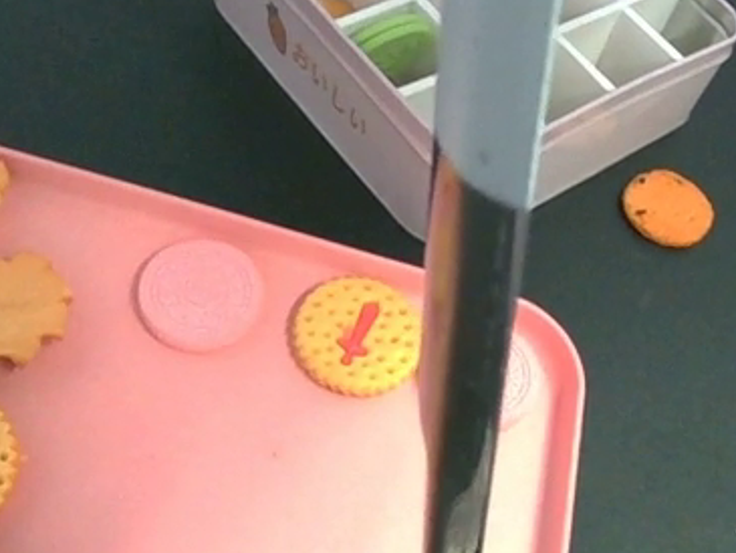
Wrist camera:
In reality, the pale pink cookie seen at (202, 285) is 4 centimetres wide.
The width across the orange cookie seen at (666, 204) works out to 4 centimetres.
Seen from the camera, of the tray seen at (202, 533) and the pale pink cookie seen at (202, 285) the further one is the pale pink cookie.
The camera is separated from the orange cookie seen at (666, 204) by 40 centimetres.
